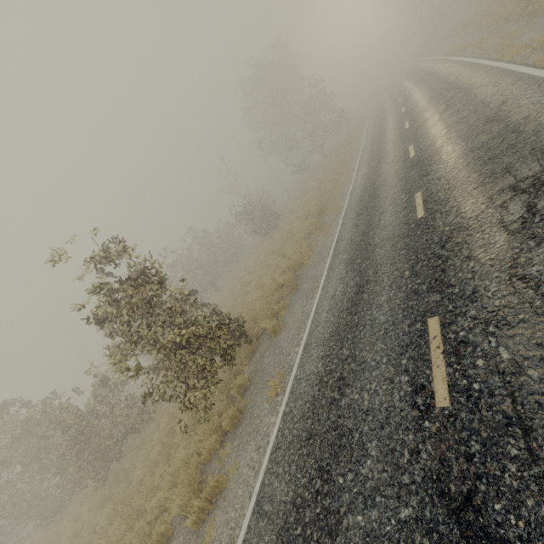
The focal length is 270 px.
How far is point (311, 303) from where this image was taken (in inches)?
359

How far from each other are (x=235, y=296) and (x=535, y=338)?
18.2 metres

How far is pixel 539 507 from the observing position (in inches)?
89.0

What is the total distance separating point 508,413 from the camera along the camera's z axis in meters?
2.84

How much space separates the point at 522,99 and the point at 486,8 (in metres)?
19.2

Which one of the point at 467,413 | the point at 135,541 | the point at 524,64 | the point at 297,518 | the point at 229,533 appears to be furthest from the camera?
the point at 524,64

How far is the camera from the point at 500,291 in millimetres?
3863

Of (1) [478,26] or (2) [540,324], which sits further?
(1) [478,26]

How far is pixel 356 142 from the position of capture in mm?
26375

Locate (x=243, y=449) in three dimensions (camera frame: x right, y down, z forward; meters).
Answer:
(-0.68, 4.26, 6.54)

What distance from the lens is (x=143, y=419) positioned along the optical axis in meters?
13.3

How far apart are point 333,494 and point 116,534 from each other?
806 centimetres

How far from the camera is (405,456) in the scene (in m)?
3.33

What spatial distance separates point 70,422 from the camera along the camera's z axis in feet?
42.8

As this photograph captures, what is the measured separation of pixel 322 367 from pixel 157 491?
22.3 ft

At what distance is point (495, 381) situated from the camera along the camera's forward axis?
10.3 ft

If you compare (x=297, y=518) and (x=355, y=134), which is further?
(x=355, y=134)

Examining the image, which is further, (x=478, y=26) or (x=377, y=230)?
(x=478, y=26)

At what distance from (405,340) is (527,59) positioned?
1132 centimetres

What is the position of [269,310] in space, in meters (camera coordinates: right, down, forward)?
(-0.12, 1.57, 11.04)

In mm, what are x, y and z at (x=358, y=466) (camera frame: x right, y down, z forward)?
(1181, 2660, 3725)

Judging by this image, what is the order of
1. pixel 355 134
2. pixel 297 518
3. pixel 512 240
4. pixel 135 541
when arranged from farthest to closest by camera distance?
1. pixel 355 134
2. pixel 135 541
3. pixel 512 240
4. pixel 297 518

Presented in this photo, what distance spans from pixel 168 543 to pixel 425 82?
87.2ft
